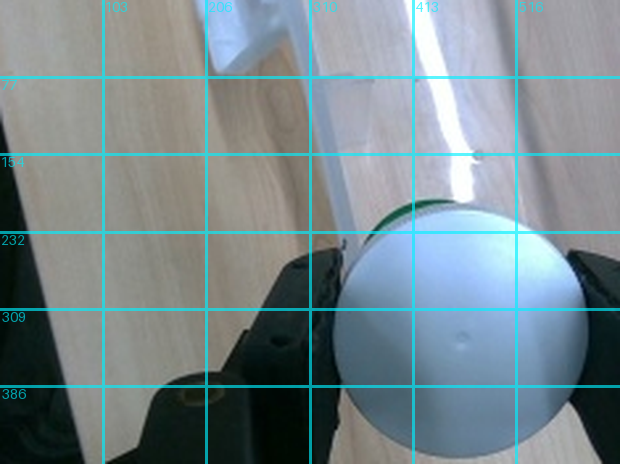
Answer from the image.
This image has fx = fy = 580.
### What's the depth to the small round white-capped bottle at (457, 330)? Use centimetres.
8.2 centimetres

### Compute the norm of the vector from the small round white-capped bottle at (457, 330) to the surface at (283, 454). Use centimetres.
3.0 centimetres

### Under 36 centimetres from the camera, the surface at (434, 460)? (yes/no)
Yes

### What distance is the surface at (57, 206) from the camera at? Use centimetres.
29.8 centimetres

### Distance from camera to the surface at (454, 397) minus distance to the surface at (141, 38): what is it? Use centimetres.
-21.7 centimetres

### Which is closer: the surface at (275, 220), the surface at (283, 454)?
The surface at (283, 454)

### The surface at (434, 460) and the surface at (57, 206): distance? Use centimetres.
22.0 centimetres

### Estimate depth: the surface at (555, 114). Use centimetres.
27.9 centimetres

